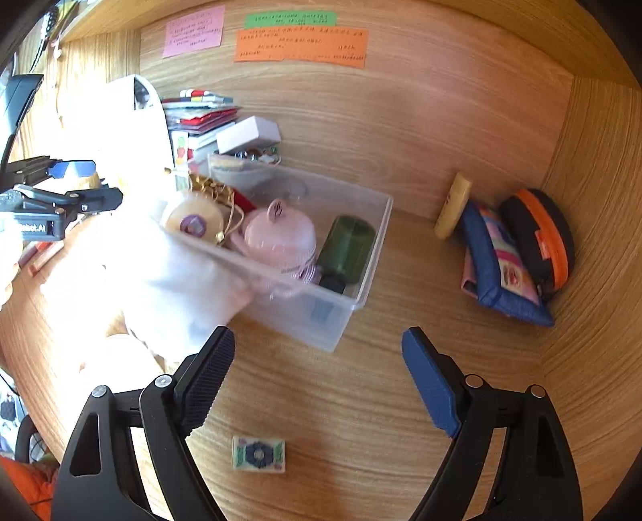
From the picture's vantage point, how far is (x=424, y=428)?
149mm

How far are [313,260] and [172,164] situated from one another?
25.8 cm

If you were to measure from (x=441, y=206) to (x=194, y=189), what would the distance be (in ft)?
1.151

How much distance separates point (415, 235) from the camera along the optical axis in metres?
0.336

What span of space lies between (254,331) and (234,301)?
5.0cm

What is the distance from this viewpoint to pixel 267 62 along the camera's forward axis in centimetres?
27.6

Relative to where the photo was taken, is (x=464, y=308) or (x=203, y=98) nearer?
(x=464, y=308)

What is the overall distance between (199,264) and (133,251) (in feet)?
0.217

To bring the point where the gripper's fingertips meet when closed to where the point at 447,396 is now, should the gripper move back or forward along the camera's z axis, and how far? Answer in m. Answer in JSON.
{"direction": "back", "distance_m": 0.067}

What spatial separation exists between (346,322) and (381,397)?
0.073m

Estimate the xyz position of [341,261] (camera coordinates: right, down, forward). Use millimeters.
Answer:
(20, -4, 208)

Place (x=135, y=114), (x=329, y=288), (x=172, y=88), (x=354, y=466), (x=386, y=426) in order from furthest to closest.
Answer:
1. (x=172, y=88)
2. (x=135, y=114)
3. (x=329, y=288)
4. (x=386, y=426)
5. (x=354, y=466)

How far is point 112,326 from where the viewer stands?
175 millimetres

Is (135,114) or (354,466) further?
(135,114)

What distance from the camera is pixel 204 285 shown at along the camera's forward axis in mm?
157

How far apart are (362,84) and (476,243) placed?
10.23 inches

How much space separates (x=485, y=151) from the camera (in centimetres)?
27.0

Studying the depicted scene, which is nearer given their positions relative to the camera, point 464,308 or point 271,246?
point 271,246

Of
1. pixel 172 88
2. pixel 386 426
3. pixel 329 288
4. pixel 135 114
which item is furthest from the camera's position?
pixel 172 88

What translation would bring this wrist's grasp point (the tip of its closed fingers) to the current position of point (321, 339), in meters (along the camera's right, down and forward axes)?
(0.002, 0.020, 0.056)

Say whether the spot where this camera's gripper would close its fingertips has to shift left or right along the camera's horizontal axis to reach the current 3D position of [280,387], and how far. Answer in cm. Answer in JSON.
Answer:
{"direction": "left", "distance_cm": 2.9}

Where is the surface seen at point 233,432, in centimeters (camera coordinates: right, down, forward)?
(-5.8, 11.6, 13.7)

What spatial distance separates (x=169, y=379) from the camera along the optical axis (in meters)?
0.066

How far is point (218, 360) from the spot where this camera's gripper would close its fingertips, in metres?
0.058

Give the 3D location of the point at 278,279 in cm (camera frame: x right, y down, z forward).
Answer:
(-2.4, 0.8, 15.0)

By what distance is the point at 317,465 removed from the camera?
12.7cm

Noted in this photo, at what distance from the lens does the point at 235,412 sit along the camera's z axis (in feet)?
0.487
